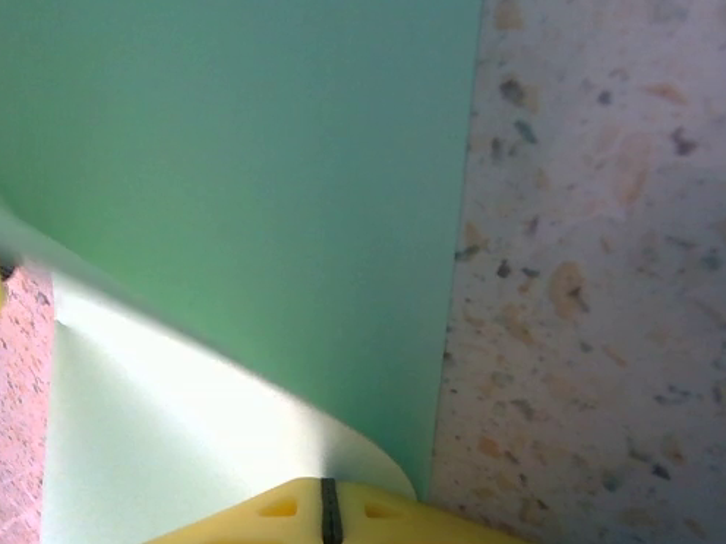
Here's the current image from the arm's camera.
[request] Please give distance of point column 662, row 398 from point column 543, row 480. Measure in centimeters.
[reply] roughly 1.8 cm
[request] Please give distance of point column 49, row 133 from point column 246, row 465. Measure in centimeters.
[reply] roughly 7.3 cm
[request] Please give distance of point column 501, row 473 from point column 233, row 445. Measure in centimeters.
[reply] roughly 5.3 cm
[request] Is point column 246, row 465 or is point column 662, row 398 the farther one from the camera?
[reply] point column 246, row 465
[request] Need depth of point column 30, row 34 from the camera. Measure in centimeters.
[reply] roughly 9.7 cm
[request] Pick the farther one: point column 233, row 445 or point column 501, row 473.
[reply] point column 233, row 445
[request] Could you check which is nearer to the camera, point column 543, row 480 or point column 49, row 133?
[reply] point column 543, row 480
